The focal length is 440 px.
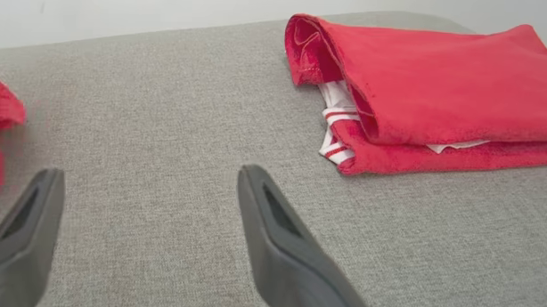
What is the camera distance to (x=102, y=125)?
28.6 centimetres

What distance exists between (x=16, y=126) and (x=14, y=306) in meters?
0.251

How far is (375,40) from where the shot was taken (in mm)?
339

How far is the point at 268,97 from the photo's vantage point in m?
0.331

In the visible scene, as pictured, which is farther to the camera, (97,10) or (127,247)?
(97,10)

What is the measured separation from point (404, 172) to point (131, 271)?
0.162m

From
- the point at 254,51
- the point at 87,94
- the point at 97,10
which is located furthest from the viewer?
the point at 97,10

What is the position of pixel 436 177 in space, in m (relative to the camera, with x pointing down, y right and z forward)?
(0.014, 0.090, 0.274)

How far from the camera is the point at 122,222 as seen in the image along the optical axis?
22.2cm

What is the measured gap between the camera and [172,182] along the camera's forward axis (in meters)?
0.248

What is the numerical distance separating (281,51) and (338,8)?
1.043 ft

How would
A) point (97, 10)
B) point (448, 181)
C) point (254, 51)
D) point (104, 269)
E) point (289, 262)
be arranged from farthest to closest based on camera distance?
point (97, 10) > point (254, 51) > point (448, 181) > point (104, 269) > point (289, 262)

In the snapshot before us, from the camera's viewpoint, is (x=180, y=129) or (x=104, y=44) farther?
(x=104, y=44)

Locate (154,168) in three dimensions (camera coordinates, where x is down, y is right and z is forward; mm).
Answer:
(9, -71, 256)

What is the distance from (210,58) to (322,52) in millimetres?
108

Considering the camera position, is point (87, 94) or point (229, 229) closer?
point (229, 229)

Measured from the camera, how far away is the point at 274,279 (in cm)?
9.0

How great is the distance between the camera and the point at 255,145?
282mm

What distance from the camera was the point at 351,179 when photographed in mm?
266

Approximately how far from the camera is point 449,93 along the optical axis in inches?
11.40

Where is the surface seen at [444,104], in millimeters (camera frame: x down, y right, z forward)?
(-28, 96, 282)

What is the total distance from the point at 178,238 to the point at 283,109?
13.5cm

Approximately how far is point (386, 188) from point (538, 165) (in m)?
0.094
